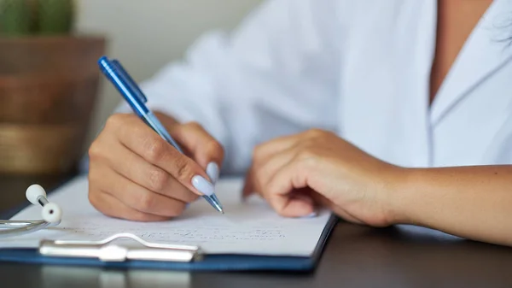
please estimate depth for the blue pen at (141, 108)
~813 millimetres

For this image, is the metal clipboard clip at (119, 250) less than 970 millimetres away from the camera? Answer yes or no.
yes

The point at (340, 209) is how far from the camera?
~813 millimetres

